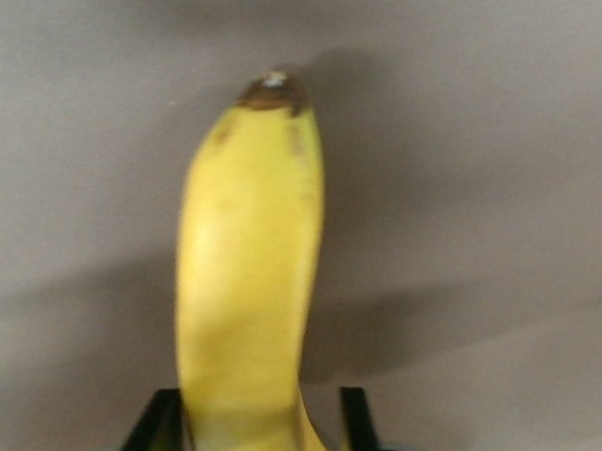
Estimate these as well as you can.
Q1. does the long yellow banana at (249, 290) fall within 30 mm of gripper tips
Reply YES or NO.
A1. NO

